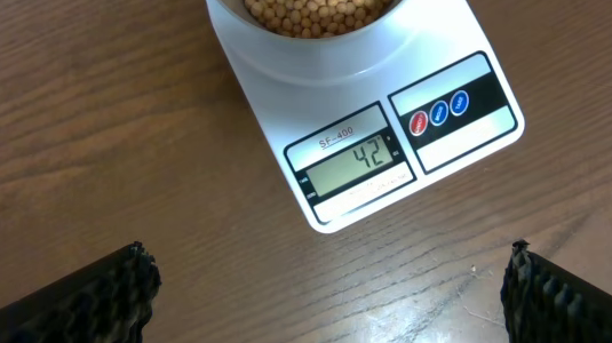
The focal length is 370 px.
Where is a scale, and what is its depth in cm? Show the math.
Location: (364, 105)
Edges: (256, 115), (471, 11)
Apparent span = sqrt((471 - 256)**2 + (115 - 11)**2) = 239 px
Real span ~ 15.0 cm
Depth = focal length * real span / apparent span = 370 * 15.0 / 239 = 23.2 cm
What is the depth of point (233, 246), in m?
0.247
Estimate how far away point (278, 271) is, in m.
0.245
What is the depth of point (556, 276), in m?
0.078
